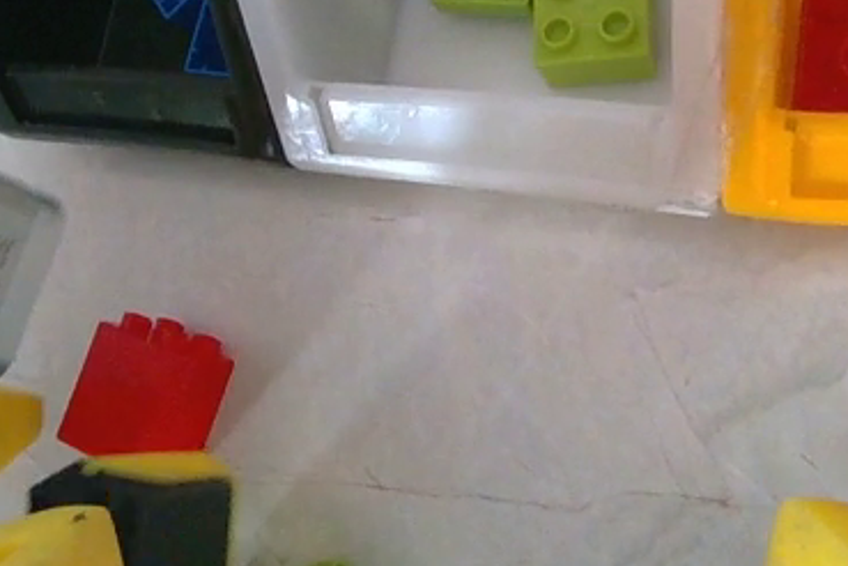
Q1. With sorted(objs, key=lambda o: o.x), would the red brick at pixel [148, 383] appear after or before a detection at the image's centre column?
A1. before

Q2. If only the left half of the picture were blacked out, would the black bin at pixel [70, 93] be mostly blacked out too?
A2. yes

